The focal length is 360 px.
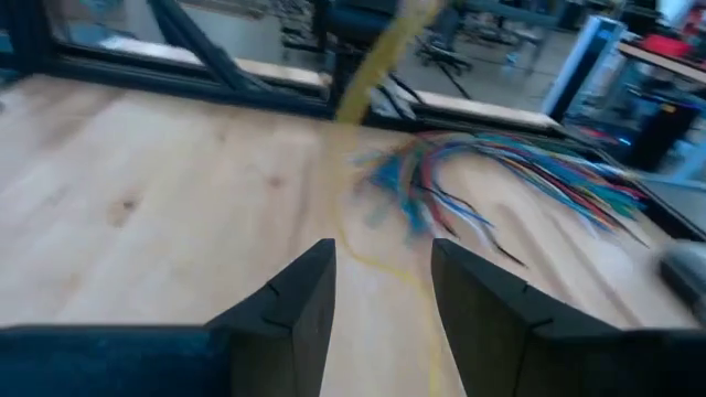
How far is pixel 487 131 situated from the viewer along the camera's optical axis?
1.579 feet

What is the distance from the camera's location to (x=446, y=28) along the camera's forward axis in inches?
146.40

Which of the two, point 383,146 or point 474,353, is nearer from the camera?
point 474,353

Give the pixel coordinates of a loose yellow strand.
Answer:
[405,275]

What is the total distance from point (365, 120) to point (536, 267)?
10.28 inches

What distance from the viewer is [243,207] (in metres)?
0.290

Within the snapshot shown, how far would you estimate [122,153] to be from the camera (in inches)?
12.50

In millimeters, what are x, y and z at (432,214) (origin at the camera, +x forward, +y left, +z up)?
(325, -74, -17)

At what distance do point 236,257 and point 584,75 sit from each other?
2347 millimetres

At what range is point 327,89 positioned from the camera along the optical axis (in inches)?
18.07

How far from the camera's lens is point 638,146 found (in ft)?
8.738

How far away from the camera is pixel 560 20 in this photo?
3.892 meters

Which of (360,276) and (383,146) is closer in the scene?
(360,276)

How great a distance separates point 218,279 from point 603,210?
1.336ft

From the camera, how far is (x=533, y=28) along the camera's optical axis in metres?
4.192

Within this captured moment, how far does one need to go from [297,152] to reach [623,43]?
337.6 cm

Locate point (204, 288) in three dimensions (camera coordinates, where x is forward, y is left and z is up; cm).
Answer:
(22.3, 9.2, -5.8)
